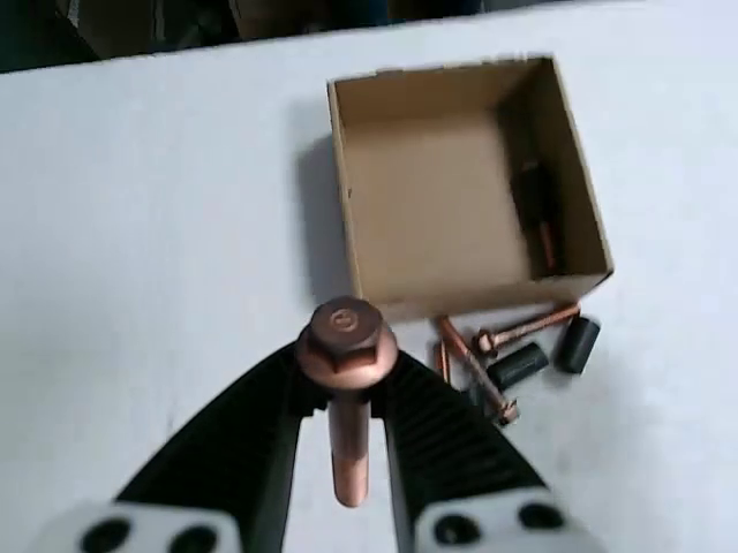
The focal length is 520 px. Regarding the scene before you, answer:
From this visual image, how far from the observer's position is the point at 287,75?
42.4 centimetres

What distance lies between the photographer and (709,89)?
407mm

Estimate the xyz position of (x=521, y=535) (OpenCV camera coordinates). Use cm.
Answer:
(2.2, 3.7, 7.4)

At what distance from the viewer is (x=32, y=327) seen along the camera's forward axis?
1.167 ft

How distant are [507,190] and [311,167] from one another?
0.15 metres

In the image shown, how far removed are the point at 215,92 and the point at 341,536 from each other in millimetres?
338

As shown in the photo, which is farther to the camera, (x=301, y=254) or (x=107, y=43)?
(x=107, y=43)

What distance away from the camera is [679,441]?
1.042 feet

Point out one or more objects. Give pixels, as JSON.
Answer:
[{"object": "copper bolt", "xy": [346, 460]}]

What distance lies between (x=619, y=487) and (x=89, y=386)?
1.101 feet

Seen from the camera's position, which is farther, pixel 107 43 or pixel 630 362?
pixel 107 43

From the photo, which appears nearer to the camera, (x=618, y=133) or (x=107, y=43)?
(x=618, y=133)

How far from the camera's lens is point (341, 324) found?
0.12 meters

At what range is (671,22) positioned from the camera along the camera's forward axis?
427 mm

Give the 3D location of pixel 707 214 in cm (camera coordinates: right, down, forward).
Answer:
(24.1, -4.3, 37.2)

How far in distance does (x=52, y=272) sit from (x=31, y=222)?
0.150ft

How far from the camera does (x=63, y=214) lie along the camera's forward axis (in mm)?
385

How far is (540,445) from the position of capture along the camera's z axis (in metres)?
0.32
